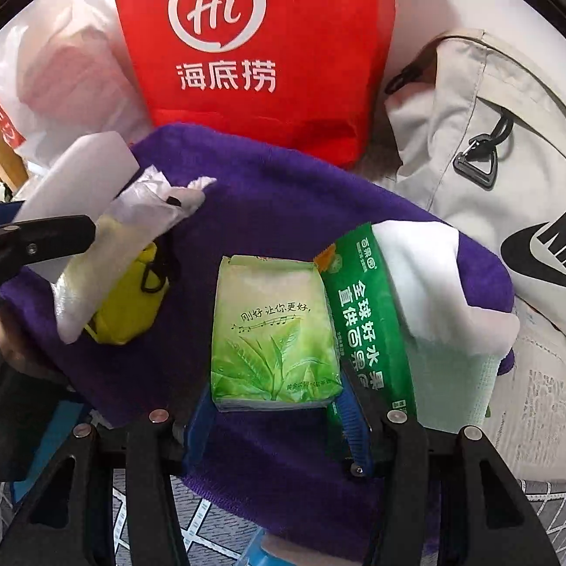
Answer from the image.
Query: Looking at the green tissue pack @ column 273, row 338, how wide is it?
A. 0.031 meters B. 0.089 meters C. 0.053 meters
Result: C. 0.053 meters
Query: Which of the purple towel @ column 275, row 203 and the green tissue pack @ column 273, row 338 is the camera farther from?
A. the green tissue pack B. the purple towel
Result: B. the purple towel
